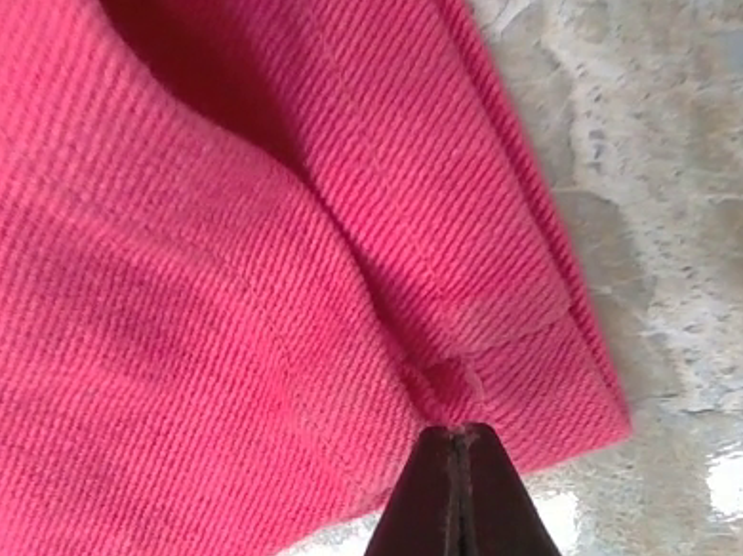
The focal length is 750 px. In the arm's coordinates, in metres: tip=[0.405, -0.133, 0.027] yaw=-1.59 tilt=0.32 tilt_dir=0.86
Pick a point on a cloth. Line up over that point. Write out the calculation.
Cloth: at (195, 223)
Spot straight below the gripper: (479, 410)
Offset right in the picture ≈ -0.035 m
Offset up in the picture ≈ 0.030 m
Picture right, in the arm's axes = (cos(yaw), sin(yaw)) = (cos(-1.59), sin(-1.59)) = (-0.019, -1.000)
Picture up, in the arm's axes = (-sin(yaw), cos(yaw)) = (1.000, -0.019)
Move = offset right · picture right + offset up · picture up = -0.035 · (-0.019, -1.000) + 0.030 · (1.000, -0.019) = (0.031, 0.034) m
Target = tip + move = (0.405, -0.133) + (0.031, 0.034) = (0.436, -0.099) m
Length of the move = √(0.031² + 0.034²) = 0.046 m
Lined up to begin with (within 0.02 m)? 0.046 ≥ 0.02, so no
